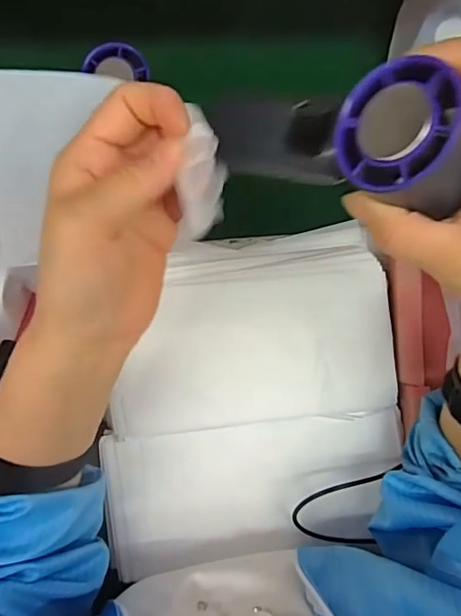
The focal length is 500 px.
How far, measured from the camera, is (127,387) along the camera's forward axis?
37.7 centimetres

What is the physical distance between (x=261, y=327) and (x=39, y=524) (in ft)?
0.676

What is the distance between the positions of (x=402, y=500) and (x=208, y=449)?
0.154 meters

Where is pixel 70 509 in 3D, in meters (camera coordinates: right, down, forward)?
(-0.099, 0.125, 0.297)

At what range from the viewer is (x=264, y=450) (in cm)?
39.8

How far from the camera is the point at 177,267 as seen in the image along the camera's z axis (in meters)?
0.398

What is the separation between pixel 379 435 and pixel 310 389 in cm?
7.8

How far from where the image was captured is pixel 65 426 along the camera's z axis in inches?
10.96

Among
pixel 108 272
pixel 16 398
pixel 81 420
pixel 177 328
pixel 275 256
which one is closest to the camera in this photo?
pixel 108 272

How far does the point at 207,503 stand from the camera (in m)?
0.396

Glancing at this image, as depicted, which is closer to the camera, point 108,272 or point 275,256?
point 108,272

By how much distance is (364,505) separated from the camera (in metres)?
0.409

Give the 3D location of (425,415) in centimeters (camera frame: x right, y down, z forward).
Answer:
(14.8, 8.2, 36.8)

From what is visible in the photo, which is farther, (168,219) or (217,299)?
(217,299)

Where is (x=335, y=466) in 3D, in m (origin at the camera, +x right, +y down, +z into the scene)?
(0.089, 0.134, 0.404)

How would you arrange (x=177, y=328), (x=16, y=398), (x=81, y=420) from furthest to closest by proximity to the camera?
1. (x=177, y=328)
2. (x=81, y=420)
3. (x=16, y=398)

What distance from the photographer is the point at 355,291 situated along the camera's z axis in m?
0.385

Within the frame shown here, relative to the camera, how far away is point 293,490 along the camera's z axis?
15.70 inches

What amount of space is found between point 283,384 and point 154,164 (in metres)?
0.222

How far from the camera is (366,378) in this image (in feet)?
1.303

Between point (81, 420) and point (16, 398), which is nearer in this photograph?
point (16, 398)

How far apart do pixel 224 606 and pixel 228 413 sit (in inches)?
5.64

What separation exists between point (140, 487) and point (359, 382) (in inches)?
7.75
